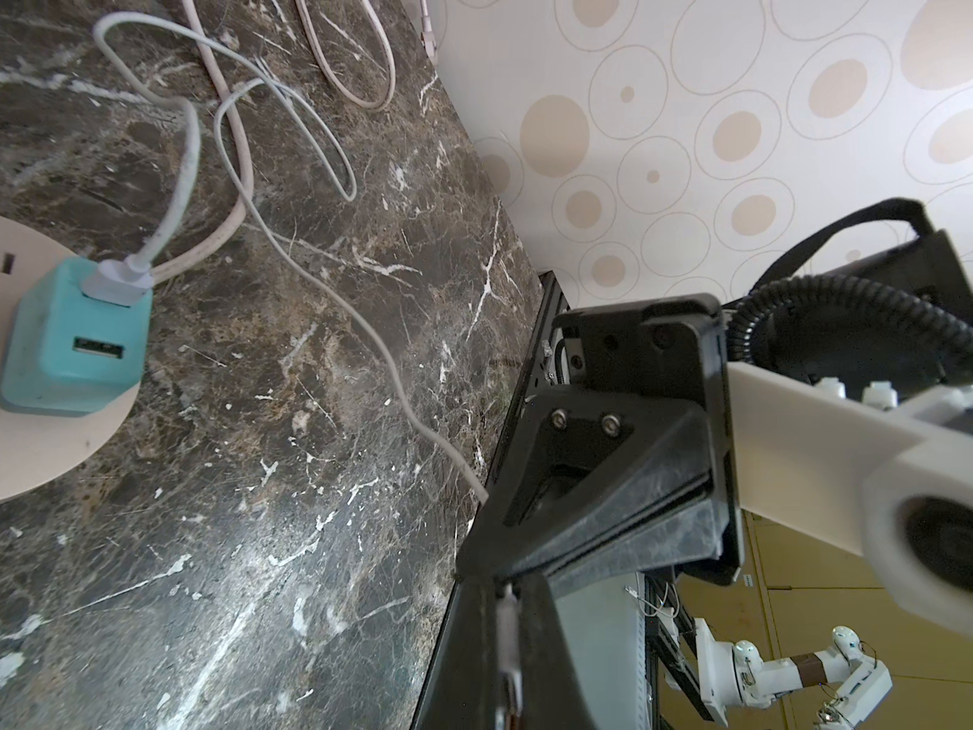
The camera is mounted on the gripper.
**Would the hand remain short of the round pink power strip at pixel (20, 454) following a 8 centimetres forward move along its axis? True or false? Not visible? Then just say None.**
false

**Where in the image can you see the light teal cube adapter? Not visible? Then just say None.**
(73, 340)

